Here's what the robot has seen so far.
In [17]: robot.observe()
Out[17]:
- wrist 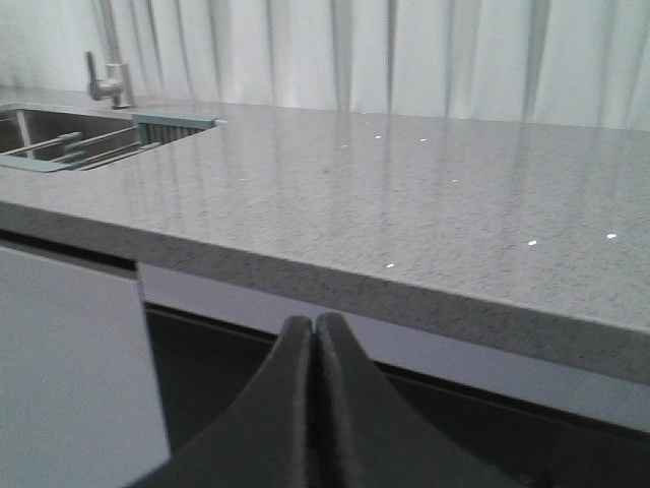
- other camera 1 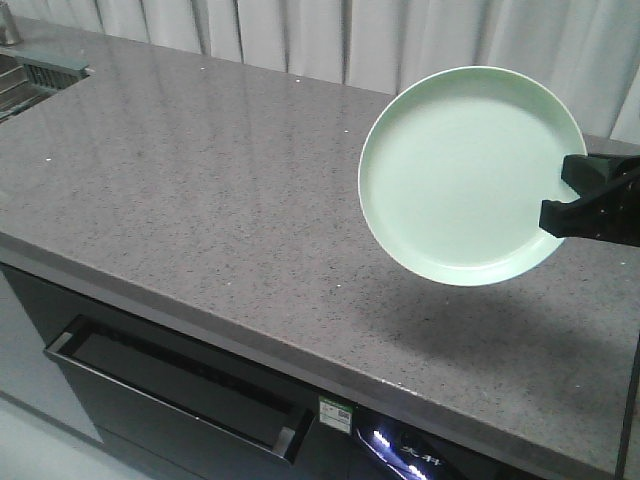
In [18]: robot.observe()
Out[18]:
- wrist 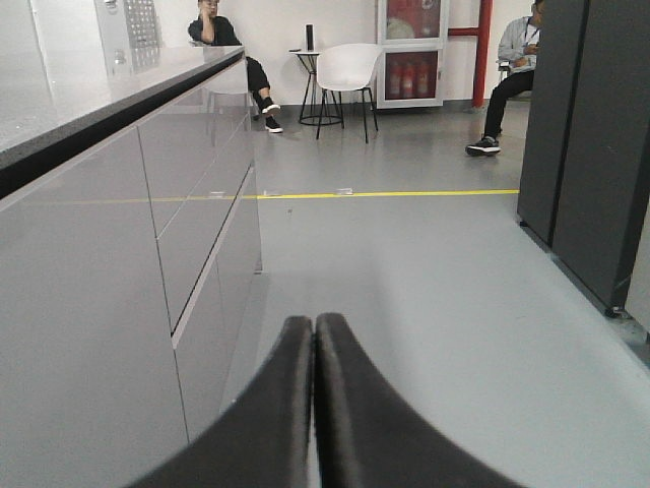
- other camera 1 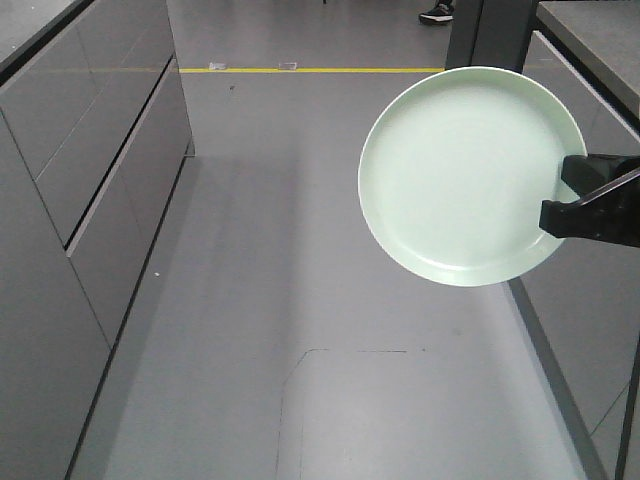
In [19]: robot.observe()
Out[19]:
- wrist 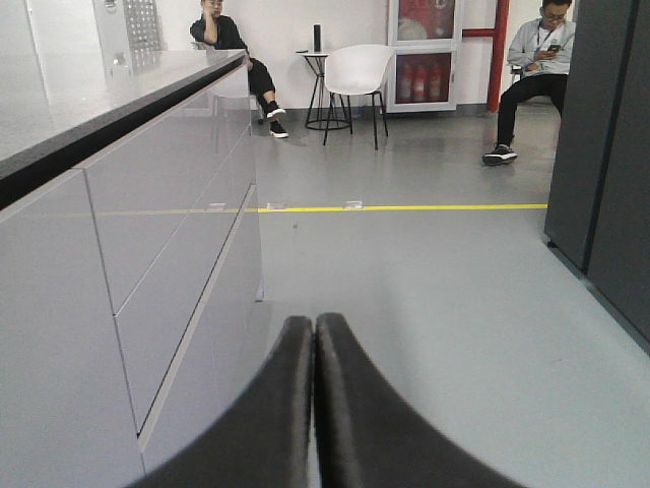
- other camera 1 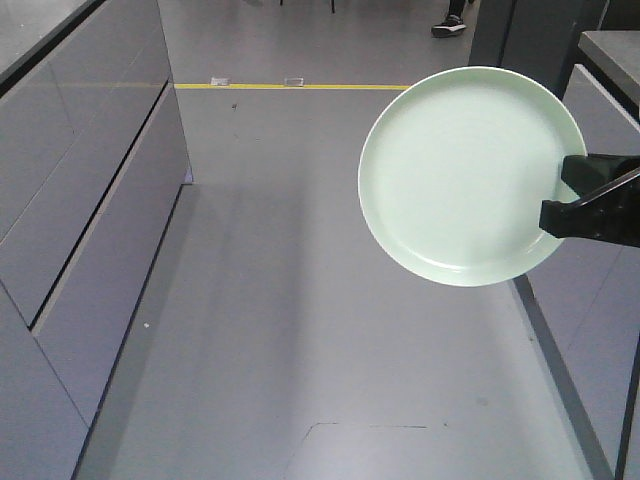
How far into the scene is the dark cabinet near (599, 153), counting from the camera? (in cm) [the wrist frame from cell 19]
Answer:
182.2 centimeters
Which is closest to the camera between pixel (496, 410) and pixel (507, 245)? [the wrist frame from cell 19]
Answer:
Pixel (496, 410)
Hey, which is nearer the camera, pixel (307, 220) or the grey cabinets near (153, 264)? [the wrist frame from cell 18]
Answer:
The grey cabinets near (153, 264)
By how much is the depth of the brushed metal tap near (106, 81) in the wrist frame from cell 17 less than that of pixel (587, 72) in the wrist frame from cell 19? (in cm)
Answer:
85.3 centimeters
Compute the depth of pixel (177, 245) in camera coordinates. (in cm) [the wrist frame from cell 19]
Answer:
84.3 centimeters
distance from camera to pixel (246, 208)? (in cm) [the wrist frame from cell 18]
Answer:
174.4 centimeters
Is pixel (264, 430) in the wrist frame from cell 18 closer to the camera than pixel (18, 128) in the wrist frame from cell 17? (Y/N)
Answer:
Y
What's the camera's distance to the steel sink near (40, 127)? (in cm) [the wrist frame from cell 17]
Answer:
117.1 centimeters
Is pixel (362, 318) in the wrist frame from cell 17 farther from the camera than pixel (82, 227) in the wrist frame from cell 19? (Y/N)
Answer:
N
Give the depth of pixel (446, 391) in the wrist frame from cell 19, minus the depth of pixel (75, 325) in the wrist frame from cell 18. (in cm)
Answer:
88.9 centimeters
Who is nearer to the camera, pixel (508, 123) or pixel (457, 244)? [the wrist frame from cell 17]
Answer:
Pixel (457, 244)
